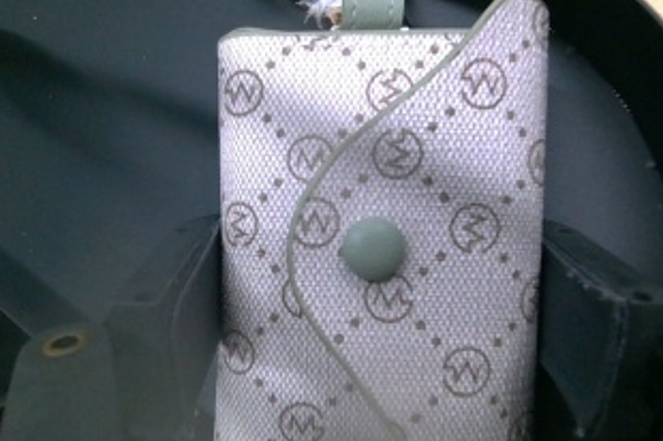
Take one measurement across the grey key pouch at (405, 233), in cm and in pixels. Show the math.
Actual span: about 5.4 cm
Edge pixels: (223, 231), (540, 235)
Span in pixels = sqrt((540 - 223)^2 + (235 - 231)^2) = 317 px
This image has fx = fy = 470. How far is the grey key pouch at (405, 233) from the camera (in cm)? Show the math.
Depth = focal length * actual span / span in pixels = 470 * 5.4 / 317 = 8.0 cm
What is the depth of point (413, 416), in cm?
7.9
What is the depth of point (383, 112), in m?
0.076
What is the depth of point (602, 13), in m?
0.089
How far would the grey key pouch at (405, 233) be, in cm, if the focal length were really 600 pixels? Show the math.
Depth = focal length * actual span / span in pixels = 600 * 5.4 / 317 = 10.2 cm
